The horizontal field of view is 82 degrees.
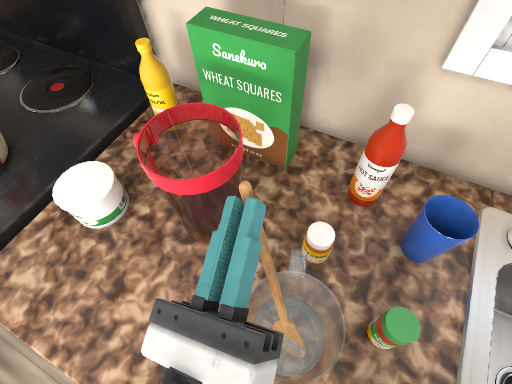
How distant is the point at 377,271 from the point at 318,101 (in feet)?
1.19

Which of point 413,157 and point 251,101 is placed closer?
point 251,101

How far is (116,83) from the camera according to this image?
0.80 metres

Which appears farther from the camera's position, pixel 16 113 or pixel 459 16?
pixel 16 113

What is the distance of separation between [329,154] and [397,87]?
7.41 inches

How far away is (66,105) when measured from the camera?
753 mm

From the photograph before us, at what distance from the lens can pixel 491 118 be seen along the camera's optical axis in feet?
1.62

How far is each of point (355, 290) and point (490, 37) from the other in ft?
1.37

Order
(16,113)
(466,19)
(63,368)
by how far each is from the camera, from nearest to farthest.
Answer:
(466,19) → (63,368) → (16,113)

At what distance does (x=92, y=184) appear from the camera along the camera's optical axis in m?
0.54

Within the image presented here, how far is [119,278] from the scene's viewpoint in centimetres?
52.0

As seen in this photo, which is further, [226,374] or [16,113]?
[16,113]

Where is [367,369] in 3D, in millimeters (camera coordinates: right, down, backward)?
(164, 261, -433)

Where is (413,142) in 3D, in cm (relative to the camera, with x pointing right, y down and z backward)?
(32.2, -10.1, -60.2)

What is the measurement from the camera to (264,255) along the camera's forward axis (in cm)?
32.4

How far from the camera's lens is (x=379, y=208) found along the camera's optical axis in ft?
1.90

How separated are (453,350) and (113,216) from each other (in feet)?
2.02

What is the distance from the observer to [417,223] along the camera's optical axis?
0.46 meters

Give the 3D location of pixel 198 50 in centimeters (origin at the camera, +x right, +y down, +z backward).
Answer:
(-9.7, -23.9, -49.6)

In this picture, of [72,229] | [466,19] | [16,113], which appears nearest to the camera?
[466,19]

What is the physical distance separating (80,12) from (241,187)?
70.2cm

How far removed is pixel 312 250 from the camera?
0.47 m

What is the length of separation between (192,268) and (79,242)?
0.23 meters
